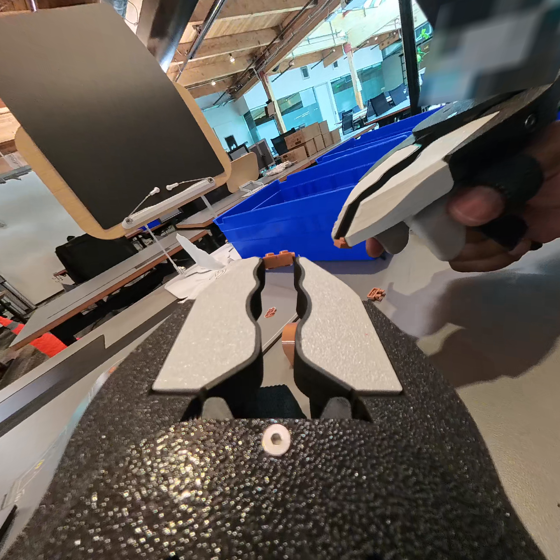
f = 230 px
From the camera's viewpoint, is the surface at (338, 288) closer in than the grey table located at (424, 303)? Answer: Yep
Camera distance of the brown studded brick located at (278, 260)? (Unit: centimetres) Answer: I'd estimate 13 centimetres.
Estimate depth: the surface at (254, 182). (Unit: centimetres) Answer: Depth: 201 centimetres.
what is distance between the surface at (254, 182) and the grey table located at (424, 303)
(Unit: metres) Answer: Around 2.02 metres.
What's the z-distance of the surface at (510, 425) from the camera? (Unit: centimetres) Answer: About 13 centimetres from the camera.
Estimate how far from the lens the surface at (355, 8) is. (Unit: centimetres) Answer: 447 centimetres.
